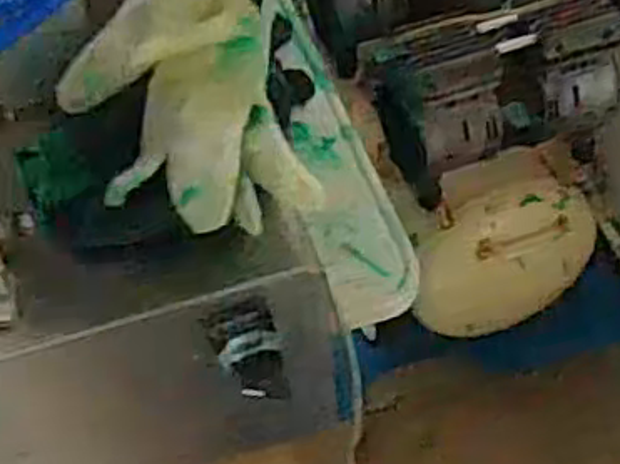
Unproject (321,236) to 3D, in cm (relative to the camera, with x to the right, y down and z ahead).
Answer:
(0.8, 0.3, 61.9)

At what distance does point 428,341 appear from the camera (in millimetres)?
1277

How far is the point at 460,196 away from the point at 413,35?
212 millimetres

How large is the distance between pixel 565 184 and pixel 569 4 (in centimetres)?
22.9

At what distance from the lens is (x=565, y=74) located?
1.10 metres

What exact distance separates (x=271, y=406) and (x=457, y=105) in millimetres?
392

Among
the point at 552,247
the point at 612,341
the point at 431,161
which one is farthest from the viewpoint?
the point at 612,341

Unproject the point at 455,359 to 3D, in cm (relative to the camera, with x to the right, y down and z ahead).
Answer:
(19.4, 17.0, 128.2)

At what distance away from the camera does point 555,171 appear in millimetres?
1178

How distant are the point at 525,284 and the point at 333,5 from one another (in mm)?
433

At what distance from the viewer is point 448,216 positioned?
1201 mm

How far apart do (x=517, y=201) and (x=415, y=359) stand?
25.0 centimetres

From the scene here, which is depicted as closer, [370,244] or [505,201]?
[370,244]

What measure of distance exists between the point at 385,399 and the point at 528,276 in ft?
0.80

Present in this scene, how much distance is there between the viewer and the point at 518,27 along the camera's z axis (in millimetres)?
1086

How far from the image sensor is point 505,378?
4.214ft

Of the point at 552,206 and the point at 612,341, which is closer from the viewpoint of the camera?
the point at 552,206

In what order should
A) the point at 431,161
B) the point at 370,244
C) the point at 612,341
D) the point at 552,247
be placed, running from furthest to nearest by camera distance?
1. the point at 612,341
2. the point at 552,247
3. the point at 431,161
4. the point at 370,244

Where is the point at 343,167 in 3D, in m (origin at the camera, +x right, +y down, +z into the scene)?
(0.022, -0.043, 0.646)

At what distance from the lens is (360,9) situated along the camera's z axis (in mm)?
1230

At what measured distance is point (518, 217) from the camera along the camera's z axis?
1196 mm

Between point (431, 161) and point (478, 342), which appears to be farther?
point (478, 342)

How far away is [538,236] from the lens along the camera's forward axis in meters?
1.21
